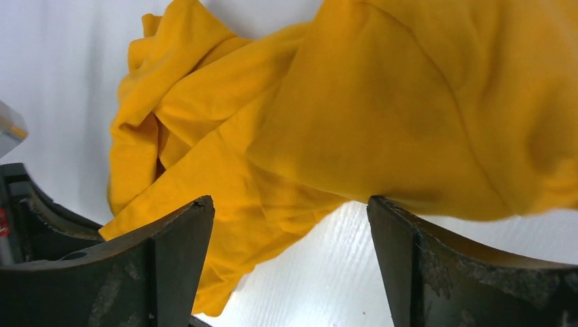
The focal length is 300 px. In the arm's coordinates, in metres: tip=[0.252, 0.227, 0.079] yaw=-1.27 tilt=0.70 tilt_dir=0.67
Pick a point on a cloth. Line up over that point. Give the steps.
Cloth: pixel (402, 100)
Spot straight below the gripper: (308, 182)
Error right in the picture: about 0.051 m
Error up in the picture: about 0.050 m
Picture right, in the arm's axes = (cos(yaw), sin(yaw)) = (cos(-1.27), sin(-1.27)) = (0.296, -0.955)
Picture up, in the arm's axes = (-sin(yaw), cos(yaw)) = (0.955, 0.296)
Move = error right * picture right + error up * picture up = 0.051 * (0.296, -0.955) + 0.050 * (0.955, 0.296) = (0.063, -0.034) m
Target = tip + move = (0.252, 0.227) + (0.063, -0.034) = (0.315, 0.193) m
Distance to move = sqrt(0.063^2 + (-0.034)^2) = 0.072 m
Lined up before moving (within 0.02 m)? 0.072 >= 0.02, so no
